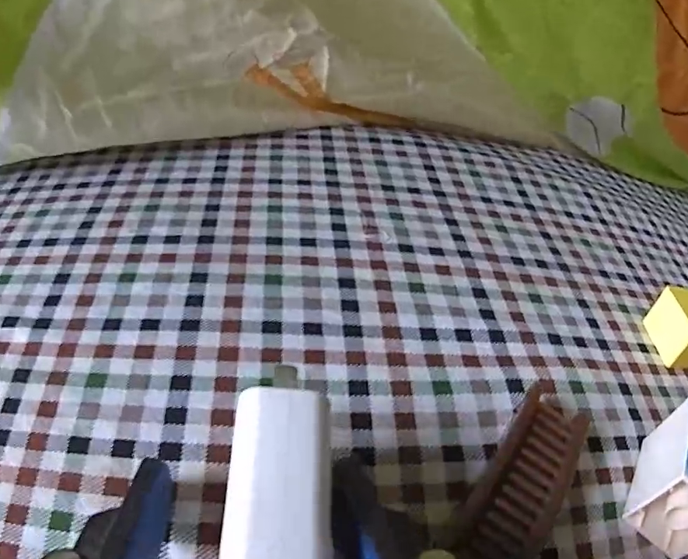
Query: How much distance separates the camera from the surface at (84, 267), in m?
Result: 0.168 metres
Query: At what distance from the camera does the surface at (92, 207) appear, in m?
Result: 0.198 metres
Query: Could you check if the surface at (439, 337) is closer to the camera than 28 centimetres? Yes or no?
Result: yes
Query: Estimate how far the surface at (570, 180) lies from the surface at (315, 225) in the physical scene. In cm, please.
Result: 18.7 centimetres
